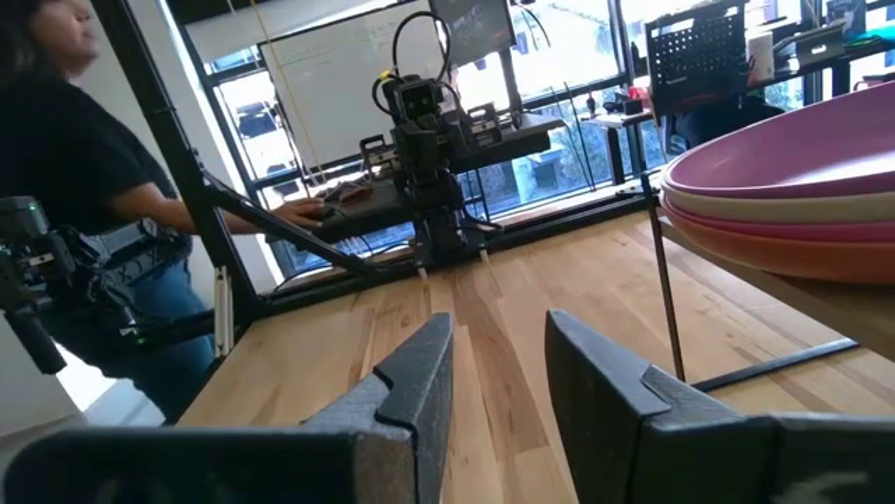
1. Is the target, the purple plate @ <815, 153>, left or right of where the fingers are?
Right.
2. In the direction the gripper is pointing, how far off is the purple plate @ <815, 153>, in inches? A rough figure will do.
8 in.
